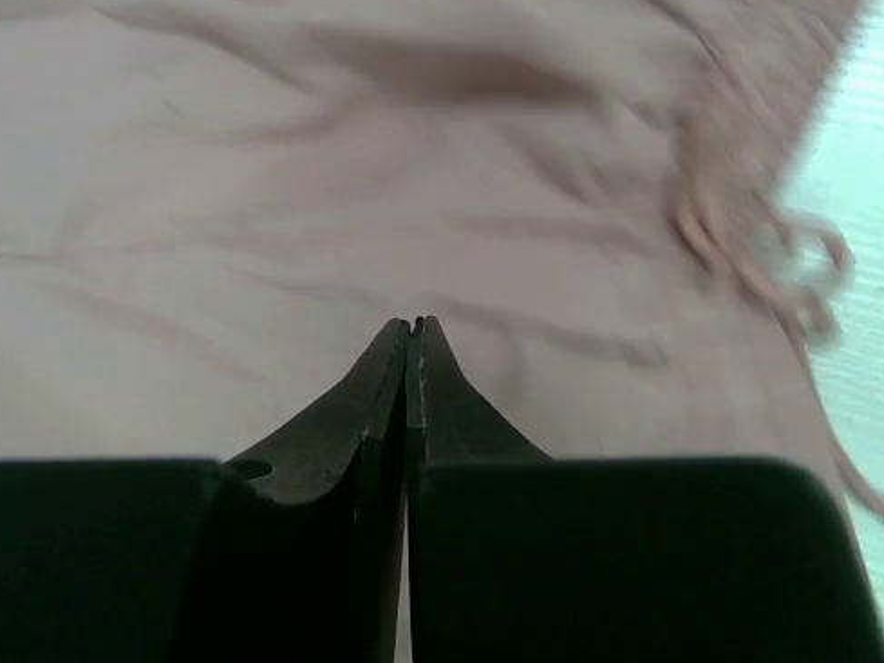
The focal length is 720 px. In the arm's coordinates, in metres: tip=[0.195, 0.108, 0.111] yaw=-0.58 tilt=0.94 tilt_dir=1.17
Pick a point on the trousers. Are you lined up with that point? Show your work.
Trousers: at (310, 127)
Where the gripper would land if lowered straight down: (478, 311)
Gap right in the image ≈ -0.054 m
Gap up in the image ≈ 0.059 m
Image right, in the arm's axes = (cos(yaw), sin(yaw)) = (cos(-0.58), sin(-0.58)) = (0.836, -0.548)
Image up, in the arm's axes = (-sin(yaw), cos(yaw)) = (0.548, 0.836)
Move = gap right × image right + gap up × image up = -0.054 × (0.836, -0.548) + 0.059 × (0.548, 0.836) = (-0.013, 0.079) m
New position = tip + move = (0.195, 0.108) + (-0.013, 0.079) = (0.182, 0.187) m
Distance to move = √((-0.013)² + 0.079²) = 0.080 m
Lined up (within 0.02 m)? 0.080 ≥ 0.02, so no
